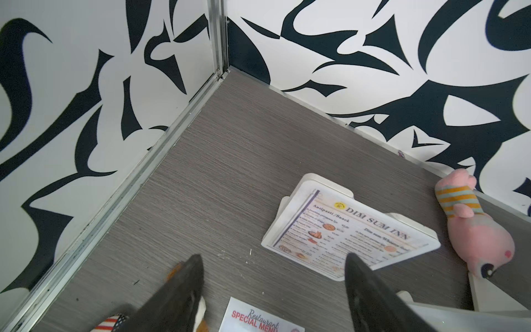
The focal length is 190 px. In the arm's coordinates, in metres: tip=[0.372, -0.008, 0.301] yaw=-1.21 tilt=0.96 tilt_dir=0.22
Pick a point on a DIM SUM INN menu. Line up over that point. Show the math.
DIM SUM INN menu: pixel (344, 229)
Spot straight below the gripper: (240, 263)
Error right in the image ~ 0.122 m
Error up in the image ~ 0.035 m
Image right, in the arm's axes = (cos(yaw), sin(yaw)) = (cos(-1.21), sin(-1.21)) = (0.353, -0.936)
Image up, in the arm's axes = (-sin(yaw), cos(yaw)) = (0.936, 0.353)
Move = error right * image right + error up * image up = 0.122 * (0.353, -0.936) + 0.035 * (0.936, 0.353) = (0.076, -0.102) m
Goal = tip + move = (0.372, -0.008) + (0.076, -0.102) = (0.448, -0.110) m
Length of the move = sqrt(0.076**2 + (-0.102)**2) = 0.127 m
Lined up already (within 0.02 m)? 0.127 >= 0.02, so no
